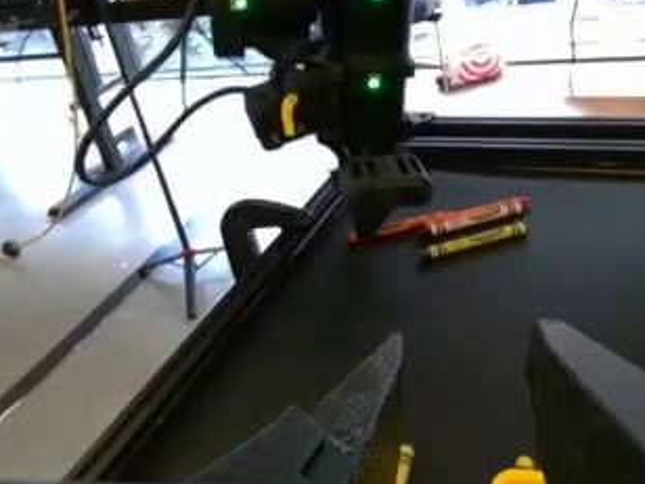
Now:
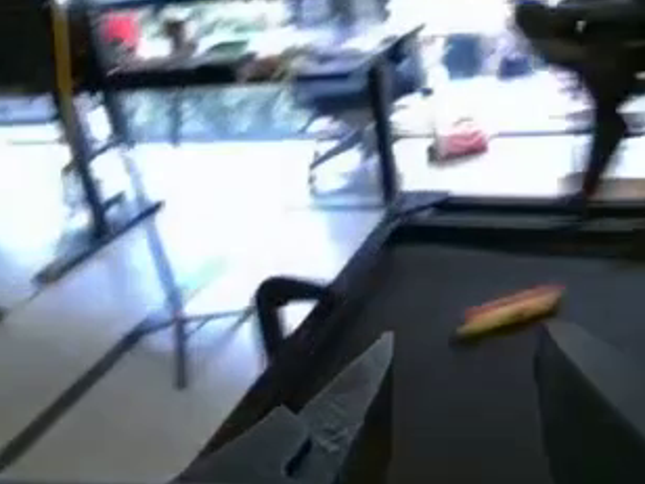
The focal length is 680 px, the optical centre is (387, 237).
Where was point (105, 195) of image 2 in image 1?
[114, 130]
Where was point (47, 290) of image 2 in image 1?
[59, 224]
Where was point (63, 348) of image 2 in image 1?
[77, 282]
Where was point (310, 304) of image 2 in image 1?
[278, 227]
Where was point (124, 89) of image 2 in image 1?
[125, 19]
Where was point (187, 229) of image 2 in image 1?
[197, 163]
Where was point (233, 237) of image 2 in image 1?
[242, 170]
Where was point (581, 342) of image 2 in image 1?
on the gripper
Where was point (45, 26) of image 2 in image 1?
out of view
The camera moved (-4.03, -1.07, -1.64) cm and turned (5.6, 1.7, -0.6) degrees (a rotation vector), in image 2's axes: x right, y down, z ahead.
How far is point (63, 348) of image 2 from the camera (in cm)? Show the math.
Same point in image 1: (77, 282)
Lens distortion: small
With the camera's turn undone = (77, 282) rotated by (-5.6, -1.7, 0.6) degrees = (48, 347)
Shift in x = 48 - 63 = -15 px
Pixels from centre = 48 - 387 = -339 px
Depth = (focal length * move right - pixels from centre * move ahead) / shift = (680 * (-4.03) - (-339) * (-1.64)) / (-15) = (-2740.4 - 555.96) / (-15) = -3296.36 / (-15) = 219.8 cm
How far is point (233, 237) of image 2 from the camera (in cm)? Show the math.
Same point in image 1: (242, 170)
Lens distortion: small
With the camera's turn undone = (242, 170) rotated by (-5.6, -1.7, 0.6) degrees = (222, 235)
Shift in x = 222 - 233 = -11 px
Pixels from centre = 222 - 387 = -165 px
Depth = (focal length * move right - pixels from centre * move ahead) / shift = (680 * (-4.03) - (-165) * (-1.64)) / (-11) = (-2740.4 - 270.6) / (-11) = -3011 / (-11) = 273.7 cm
